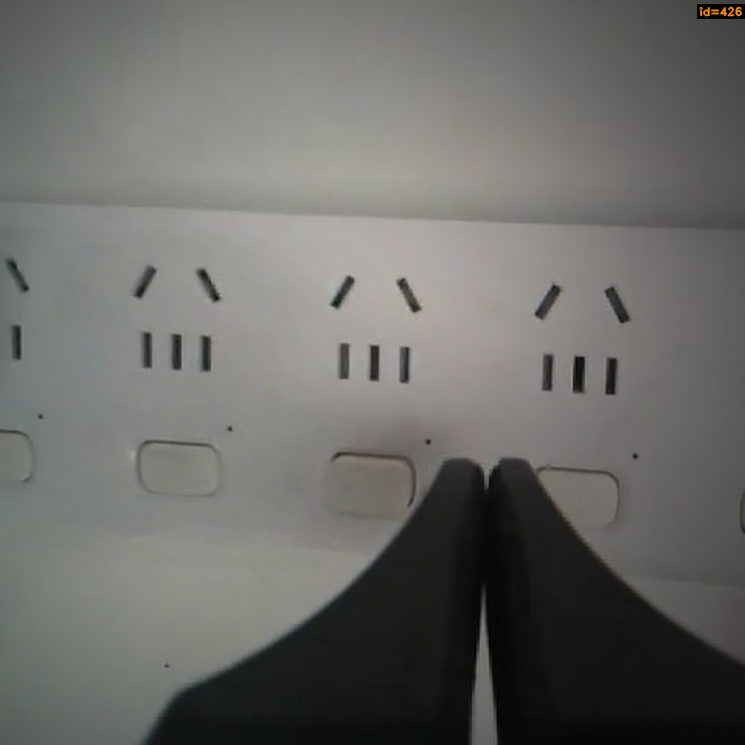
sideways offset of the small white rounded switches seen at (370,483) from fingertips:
Left by 23 mm
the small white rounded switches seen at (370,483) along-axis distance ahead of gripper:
41 mm
